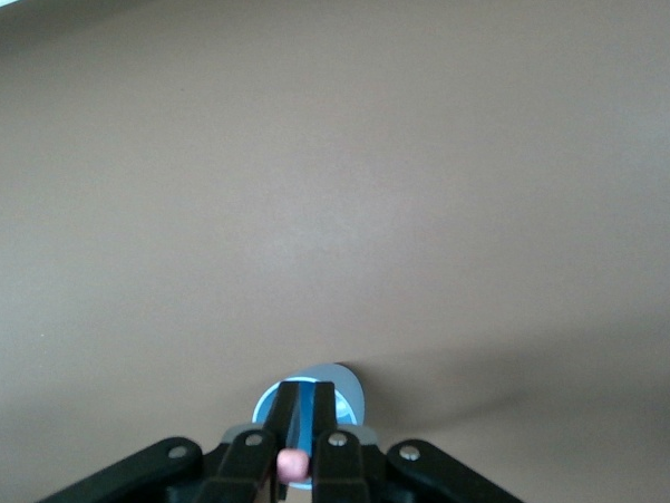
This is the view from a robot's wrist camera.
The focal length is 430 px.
3D dist point 227,380 to point 634,424: 14.4 inches
camera range to the pink block at 292,465: 4.6 inches
more remote of point 200,380 and point 634,424: point 200,380
point 406,133 camera range: 15.9 inches
measured depth of point 227,380: 17.0 inches
estimated depth of point 98,300: 18.3 inches
point 375,44 depth (from camera): 16.2 inches
